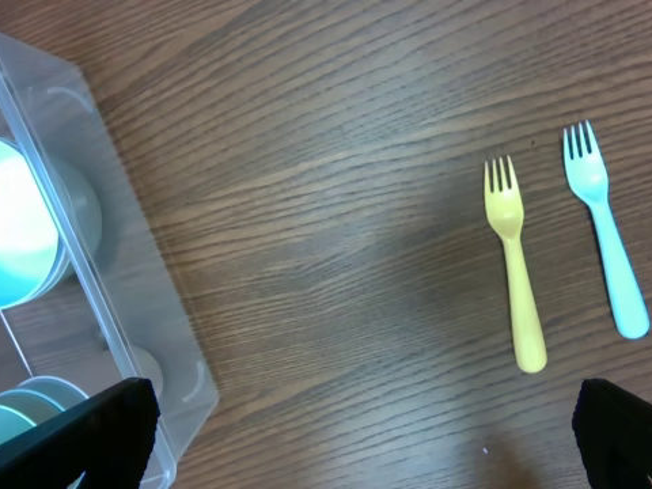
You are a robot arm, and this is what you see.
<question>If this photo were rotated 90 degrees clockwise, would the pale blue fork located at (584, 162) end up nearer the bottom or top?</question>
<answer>Bottom.</answer>
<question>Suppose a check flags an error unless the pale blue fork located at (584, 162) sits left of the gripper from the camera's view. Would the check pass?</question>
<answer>No.</answer>
